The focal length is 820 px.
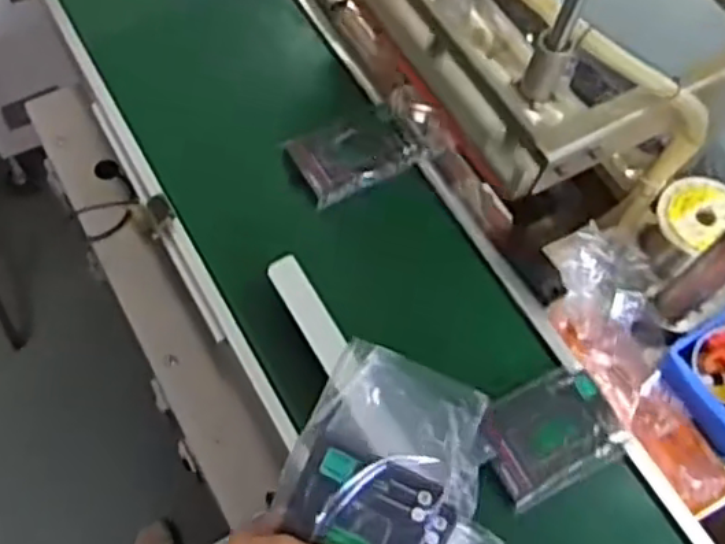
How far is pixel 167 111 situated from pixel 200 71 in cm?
8.0

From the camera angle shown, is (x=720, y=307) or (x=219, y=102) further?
(x=219, y=102)

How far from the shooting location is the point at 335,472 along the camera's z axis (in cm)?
47.7

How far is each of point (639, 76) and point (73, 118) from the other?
632 millimetres

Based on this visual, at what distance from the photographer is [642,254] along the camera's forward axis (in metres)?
0.95

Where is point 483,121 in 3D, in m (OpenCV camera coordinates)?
(0.116, -0.148, 0.815)

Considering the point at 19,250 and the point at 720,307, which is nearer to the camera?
the point at 720,307

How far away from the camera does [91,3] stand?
114.4 cm

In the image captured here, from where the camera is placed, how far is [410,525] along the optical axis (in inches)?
18.48

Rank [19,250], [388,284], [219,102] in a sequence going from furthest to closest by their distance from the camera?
[19,250] → [219,102] → [388,284]

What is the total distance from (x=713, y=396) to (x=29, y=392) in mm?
1207

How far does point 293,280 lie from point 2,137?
41.06 inches

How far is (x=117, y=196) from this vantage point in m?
0.94

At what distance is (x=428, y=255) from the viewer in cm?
85.9

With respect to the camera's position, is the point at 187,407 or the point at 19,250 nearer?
the point at 187,407

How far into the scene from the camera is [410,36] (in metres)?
0.85

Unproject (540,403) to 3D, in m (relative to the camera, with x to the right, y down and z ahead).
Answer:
(0.165, 0.123, 0.800)

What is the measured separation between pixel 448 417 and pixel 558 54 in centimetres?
34.2

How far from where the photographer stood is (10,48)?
4.797 feet

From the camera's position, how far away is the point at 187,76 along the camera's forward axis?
1212mm

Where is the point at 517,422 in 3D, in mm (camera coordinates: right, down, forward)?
(142, 141, 793)

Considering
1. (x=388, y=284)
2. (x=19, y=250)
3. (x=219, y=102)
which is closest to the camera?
(x=388, y=284)

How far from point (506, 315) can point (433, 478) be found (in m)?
0.39
